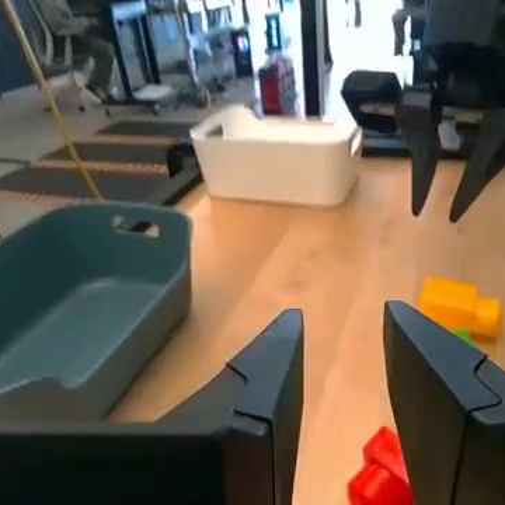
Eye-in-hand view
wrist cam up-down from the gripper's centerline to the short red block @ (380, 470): 118 mm down
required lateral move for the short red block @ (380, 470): right
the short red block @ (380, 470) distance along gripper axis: 76 mm
